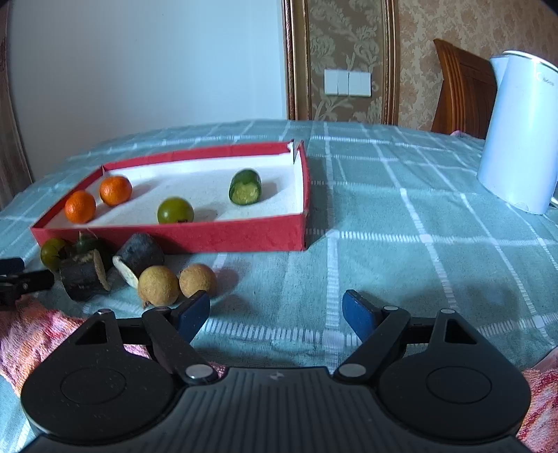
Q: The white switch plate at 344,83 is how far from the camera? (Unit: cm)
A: 77.0cm
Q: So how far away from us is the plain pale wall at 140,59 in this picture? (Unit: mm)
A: 709mm
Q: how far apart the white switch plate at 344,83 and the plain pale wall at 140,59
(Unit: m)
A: 0.753m
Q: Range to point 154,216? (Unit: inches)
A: 10.4in
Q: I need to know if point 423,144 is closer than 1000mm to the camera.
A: Yes
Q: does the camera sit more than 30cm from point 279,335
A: No
